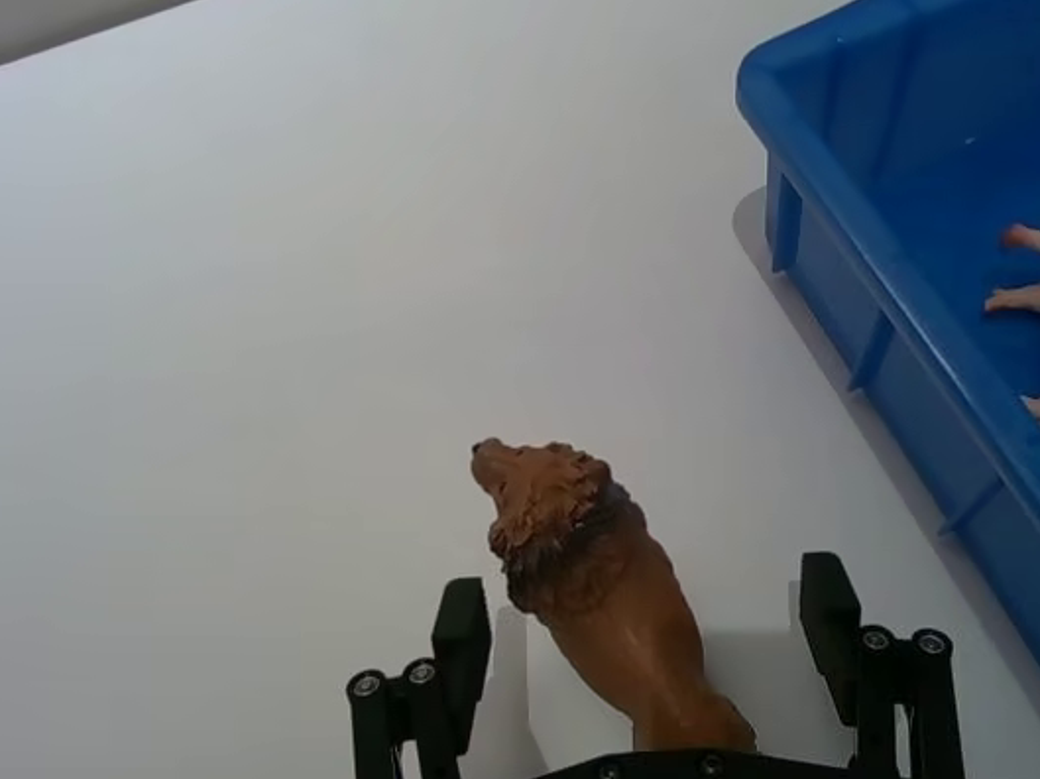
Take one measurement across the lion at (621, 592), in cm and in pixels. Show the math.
Real size ≈ 2.9 cm
Edges: (551, 634), (671, 564)
Size in the image = √((671 - 551)² + (634 - 564)²) = 139 px
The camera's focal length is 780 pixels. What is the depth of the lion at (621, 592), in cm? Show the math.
Distance from the camera = focal length × real size / size in the image = 780 × 2.9 / 139 = 16.3 cm
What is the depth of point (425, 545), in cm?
21.9
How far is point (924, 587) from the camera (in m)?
0.201
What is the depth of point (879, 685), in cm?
14.9
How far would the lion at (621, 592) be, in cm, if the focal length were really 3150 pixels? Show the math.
Distance from the camera = focal length × real size / size in the image = 3150 × 2.9 / 139 = 65.7 cm
